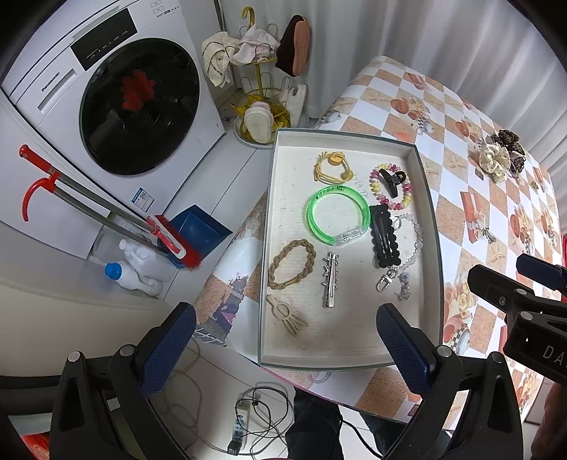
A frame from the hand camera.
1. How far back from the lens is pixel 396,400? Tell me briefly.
The depth of pixel 396,400 is 0.199m.
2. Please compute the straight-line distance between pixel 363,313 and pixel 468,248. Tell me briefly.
The segment joining pixel 363,313 and pixel 468,248 has a length of 0.209m.
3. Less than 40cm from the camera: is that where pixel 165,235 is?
No
